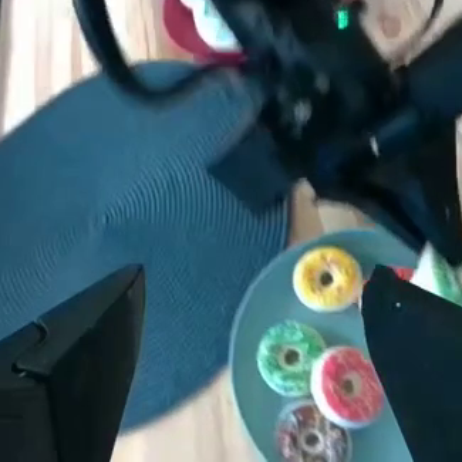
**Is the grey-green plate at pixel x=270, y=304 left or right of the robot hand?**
right

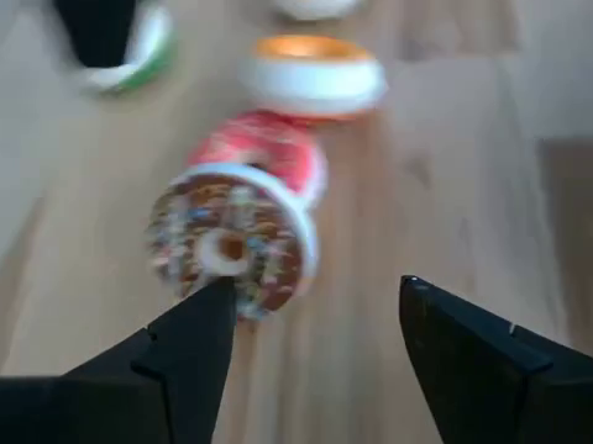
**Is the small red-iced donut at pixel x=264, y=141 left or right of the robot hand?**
left

